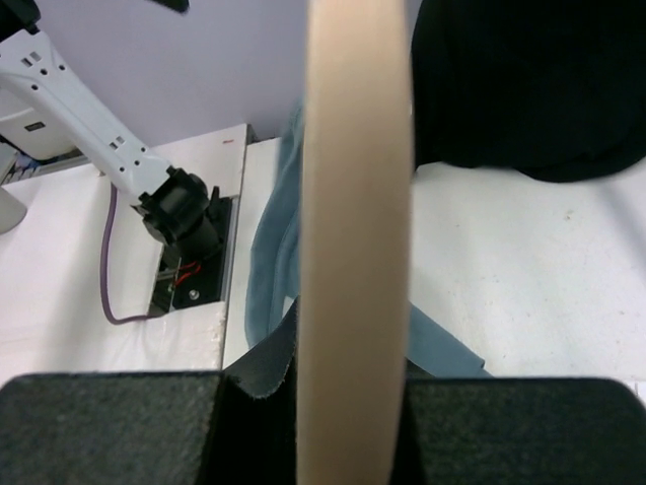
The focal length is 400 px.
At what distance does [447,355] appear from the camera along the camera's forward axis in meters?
0.420

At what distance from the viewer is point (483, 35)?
0.454 metres

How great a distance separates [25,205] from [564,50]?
3.225 ft

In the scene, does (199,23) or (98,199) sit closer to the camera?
(199,23)

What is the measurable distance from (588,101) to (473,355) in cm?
34.9

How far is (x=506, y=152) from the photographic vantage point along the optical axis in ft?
1.774

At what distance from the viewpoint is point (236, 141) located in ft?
2.502

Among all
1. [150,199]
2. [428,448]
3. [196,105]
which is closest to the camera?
[428,448]

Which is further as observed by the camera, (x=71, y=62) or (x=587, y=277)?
(x=71, y=62)

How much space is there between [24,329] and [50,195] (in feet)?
1.079

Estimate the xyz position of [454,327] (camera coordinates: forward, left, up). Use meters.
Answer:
(0.450, -0.151, -0.097)

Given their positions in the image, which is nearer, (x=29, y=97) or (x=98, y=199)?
(x=29, y=97)

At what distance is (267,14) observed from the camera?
2.092 ft

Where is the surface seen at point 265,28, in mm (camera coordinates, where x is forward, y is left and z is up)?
(654, 94, 349)

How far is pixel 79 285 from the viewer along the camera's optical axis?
2.127 feet

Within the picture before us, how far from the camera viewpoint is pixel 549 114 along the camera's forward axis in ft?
1.633

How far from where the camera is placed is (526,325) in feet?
1.414

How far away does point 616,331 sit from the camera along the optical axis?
0.403 m

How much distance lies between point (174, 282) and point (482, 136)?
19.13 inches

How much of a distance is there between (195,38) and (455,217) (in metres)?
0.511

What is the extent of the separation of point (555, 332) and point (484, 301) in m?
0.078

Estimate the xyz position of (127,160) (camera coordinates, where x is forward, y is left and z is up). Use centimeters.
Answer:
(46.9, 22.9, 9.5)

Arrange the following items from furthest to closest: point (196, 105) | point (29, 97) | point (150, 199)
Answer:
point (196, 105) > point (150, 199) > point (29, 97)
